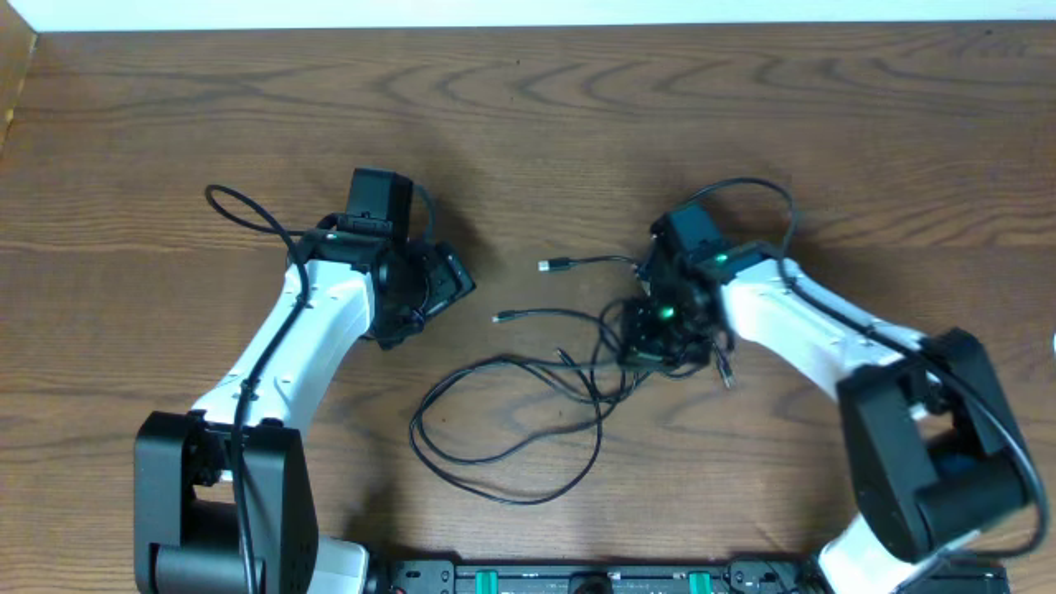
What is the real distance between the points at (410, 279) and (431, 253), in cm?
6.4
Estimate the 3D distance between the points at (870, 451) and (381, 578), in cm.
46.9
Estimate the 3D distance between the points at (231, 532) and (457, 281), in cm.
39.1
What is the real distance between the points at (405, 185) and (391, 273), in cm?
10.9
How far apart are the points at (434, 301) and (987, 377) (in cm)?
49.6
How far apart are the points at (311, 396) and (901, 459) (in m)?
0.382
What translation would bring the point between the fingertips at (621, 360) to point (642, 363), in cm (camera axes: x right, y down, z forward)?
1.4, -0.3, -8.0
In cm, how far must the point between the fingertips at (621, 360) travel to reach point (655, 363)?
8.7
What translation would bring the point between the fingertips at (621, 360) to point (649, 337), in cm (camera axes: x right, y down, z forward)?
1.8, -3.3, -9.6
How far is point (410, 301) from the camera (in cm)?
74.2
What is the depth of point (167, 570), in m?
0.448
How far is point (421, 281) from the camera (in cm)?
76.2
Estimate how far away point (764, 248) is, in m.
0.663
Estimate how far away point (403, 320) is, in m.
0.785
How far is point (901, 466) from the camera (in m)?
0.458
